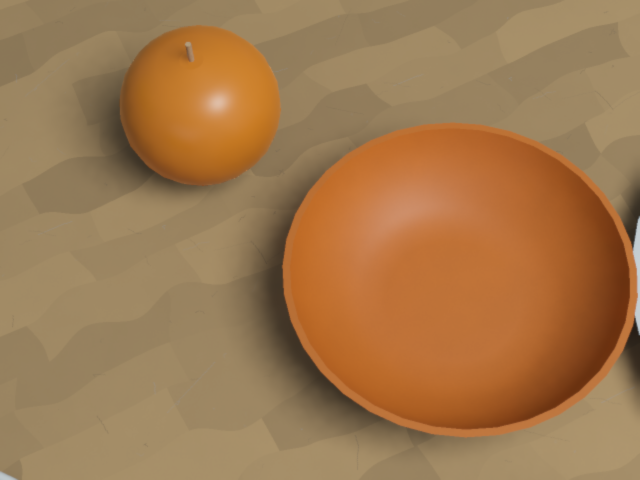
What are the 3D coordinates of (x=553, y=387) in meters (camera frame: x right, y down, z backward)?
(0.093, 0.059, -0.441)

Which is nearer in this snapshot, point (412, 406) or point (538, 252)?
point (412, 406)

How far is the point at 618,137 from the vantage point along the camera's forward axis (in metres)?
0.517

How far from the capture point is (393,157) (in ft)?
1.594

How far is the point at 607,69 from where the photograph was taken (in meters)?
0.537

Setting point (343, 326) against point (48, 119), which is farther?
point (48, 119)

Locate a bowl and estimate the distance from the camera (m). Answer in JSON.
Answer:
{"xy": [460, 279], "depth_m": 0.479}

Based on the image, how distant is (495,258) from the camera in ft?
1.587

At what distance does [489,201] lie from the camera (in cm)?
49.1

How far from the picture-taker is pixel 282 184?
0.510 m

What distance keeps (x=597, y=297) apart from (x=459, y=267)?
6.0cm

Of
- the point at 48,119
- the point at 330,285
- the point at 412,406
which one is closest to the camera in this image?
the point at 412,406

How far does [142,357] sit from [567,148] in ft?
0.708

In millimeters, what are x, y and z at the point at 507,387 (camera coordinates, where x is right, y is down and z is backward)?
(76, 60, -451)

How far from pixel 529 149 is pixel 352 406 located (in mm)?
134

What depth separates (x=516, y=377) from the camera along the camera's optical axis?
0.454 m

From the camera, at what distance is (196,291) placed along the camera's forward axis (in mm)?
484

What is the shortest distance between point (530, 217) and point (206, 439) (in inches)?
6.65
